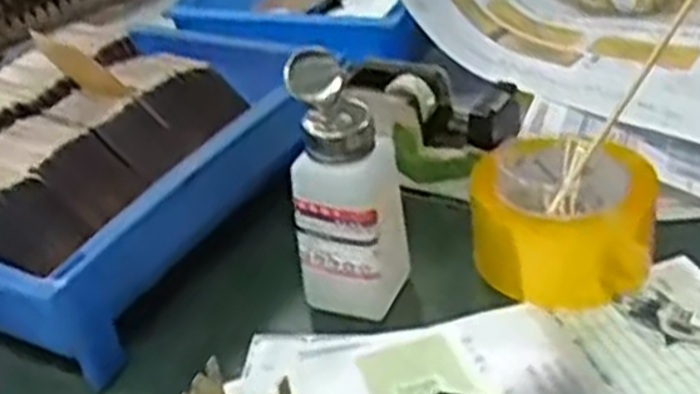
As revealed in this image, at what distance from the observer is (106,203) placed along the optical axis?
59.4cm

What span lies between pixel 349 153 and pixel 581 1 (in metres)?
0.430

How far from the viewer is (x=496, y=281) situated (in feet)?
1.905

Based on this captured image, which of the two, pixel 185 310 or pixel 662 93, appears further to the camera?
pixel 662 93

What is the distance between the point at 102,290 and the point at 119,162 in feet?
0.334

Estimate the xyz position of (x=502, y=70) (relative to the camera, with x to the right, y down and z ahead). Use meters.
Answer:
(0.115, -0.095, 0.720)

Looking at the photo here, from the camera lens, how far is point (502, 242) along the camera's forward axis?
56.5 cm

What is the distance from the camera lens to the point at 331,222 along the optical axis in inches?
21.21

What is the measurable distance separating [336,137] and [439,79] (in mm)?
156

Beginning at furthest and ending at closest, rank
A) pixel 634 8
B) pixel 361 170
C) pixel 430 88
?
pixel 634 8 → pixel 430 88 → pixel 361 170

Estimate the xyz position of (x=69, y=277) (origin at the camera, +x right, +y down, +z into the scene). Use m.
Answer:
(-0.146, 0.042, 0.500)

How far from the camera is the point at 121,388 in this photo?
546mm

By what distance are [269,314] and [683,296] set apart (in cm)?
24.2

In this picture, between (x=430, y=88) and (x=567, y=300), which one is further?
(x=430, y=88)

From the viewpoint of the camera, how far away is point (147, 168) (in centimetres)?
61.4

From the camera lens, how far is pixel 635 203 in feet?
1.912

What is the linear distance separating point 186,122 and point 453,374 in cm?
24.6

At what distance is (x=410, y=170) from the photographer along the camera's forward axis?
665mm

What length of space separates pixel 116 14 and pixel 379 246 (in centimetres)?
63.1

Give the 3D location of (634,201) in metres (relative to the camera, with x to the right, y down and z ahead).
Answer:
(0.172, 0.003, 0.582)

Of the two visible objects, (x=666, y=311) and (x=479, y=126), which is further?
(x=479, y=126)

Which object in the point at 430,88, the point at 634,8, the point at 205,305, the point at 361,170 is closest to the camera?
the point at 361,170

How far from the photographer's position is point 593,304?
22.21 inches
